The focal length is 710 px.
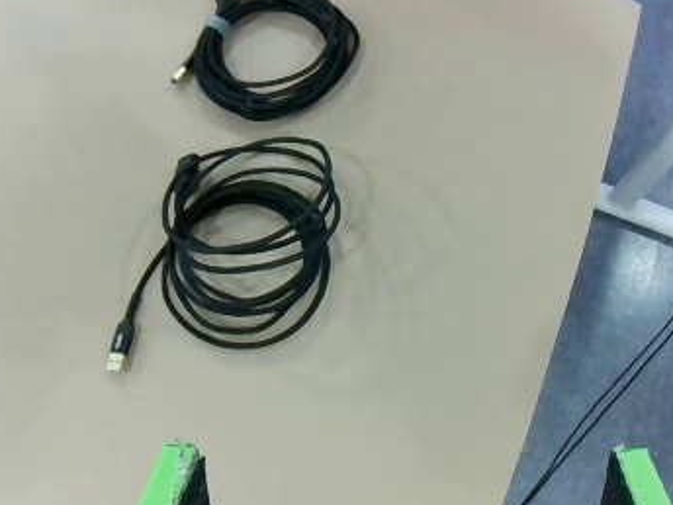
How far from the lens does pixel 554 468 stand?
4.302 feet

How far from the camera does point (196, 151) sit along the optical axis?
0.526 m

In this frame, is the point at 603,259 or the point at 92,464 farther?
the point at 603,259

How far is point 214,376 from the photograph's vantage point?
1.559 ft

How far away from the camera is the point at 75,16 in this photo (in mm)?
572

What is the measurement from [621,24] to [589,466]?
39.94 inches

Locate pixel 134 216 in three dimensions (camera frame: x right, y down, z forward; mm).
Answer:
(-151, -28, 513)

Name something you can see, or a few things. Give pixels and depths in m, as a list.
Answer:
- tidy small coil [270, 53]: 0.552 m

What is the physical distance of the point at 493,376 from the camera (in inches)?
18.52

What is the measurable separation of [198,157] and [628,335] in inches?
45.26

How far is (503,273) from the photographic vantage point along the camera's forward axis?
492 mm

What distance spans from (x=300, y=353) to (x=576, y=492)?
40.90 inches

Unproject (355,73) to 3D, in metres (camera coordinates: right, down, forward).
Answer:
(0.014, -0.141, 0.544)

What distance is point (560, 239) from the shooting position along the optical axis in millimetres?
499

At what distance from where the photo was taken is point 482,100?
535 mm

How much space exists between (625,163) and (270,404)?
50.48 inches

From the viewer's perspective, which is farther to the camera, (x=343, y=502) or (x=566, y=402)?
(x=566, y=402)

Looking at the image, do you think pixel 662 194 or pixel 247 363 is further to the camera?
pixel 662 194
